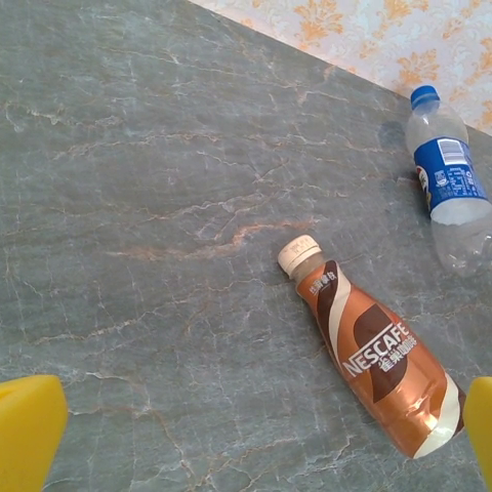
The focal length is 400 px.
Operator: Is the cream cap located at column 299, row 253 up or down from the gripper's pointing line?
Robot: It's down in the gripper's frame.
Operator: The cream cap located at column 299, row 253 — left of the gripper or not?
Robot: No.
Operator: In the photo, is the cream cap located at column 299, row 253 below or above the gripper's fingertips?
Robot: In the photo, the cream cap located at column 299, row 253 is above the gripper's fingertips.
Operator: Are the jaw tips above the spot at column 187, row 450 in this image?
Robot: Yes.
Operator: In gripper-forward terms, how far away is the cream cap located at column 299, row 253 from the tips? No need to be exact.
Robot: 20 centimetres ahead.
